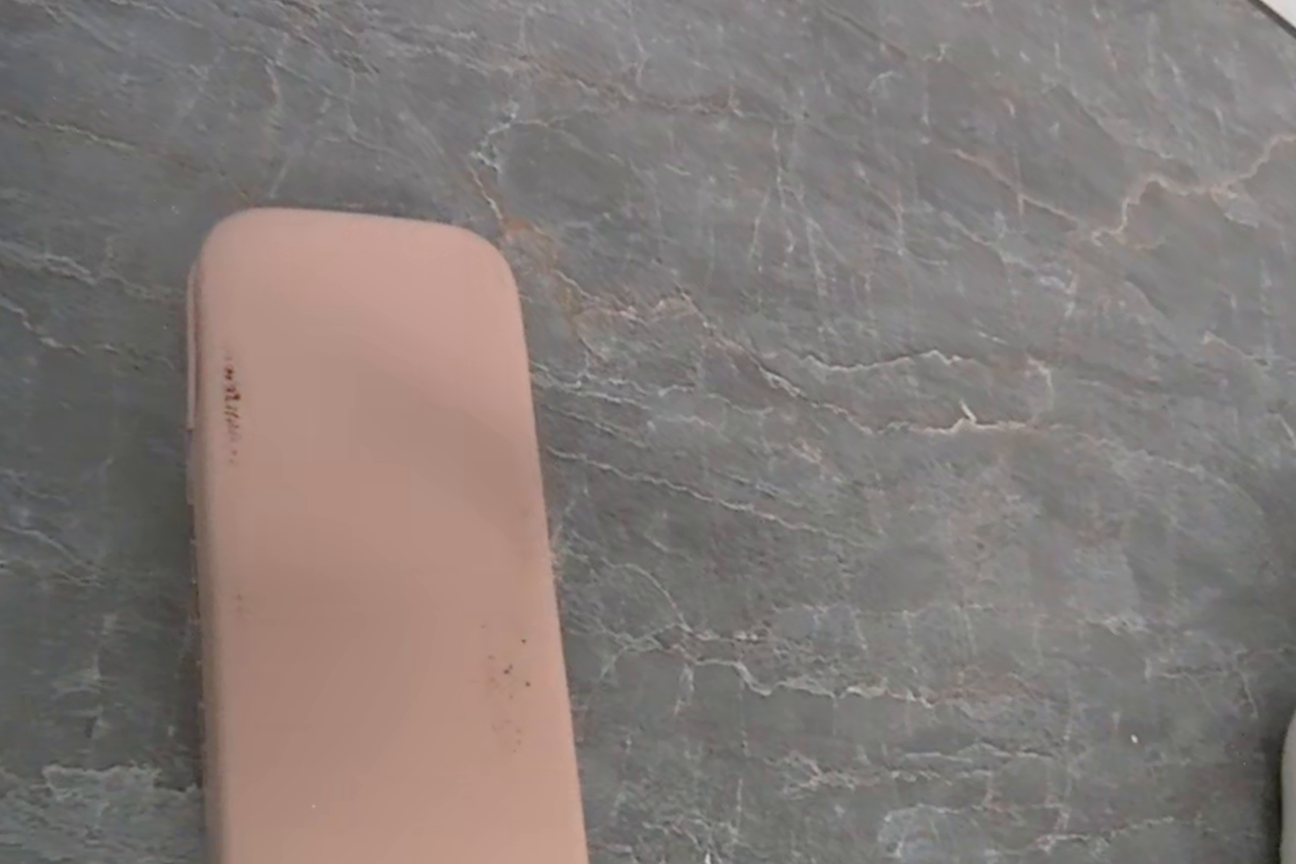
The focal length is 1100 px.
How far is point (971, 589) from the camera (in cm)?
32.7
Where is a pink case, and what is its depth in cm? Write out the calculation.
Pixel: (395, 804)
Endpoints: (203, 654), (558, 631)
Apparent span = √((558 − 203)² + (654 − 631)²) = 356 px
Real span ≈ 6.8 cm
Depth = focal length × real span ÷ apparent span = 1100 × 6.8 ÷ 356 = 21.0 cm
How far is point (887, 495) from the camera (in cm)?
32.3
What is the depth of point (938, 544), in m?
0.326
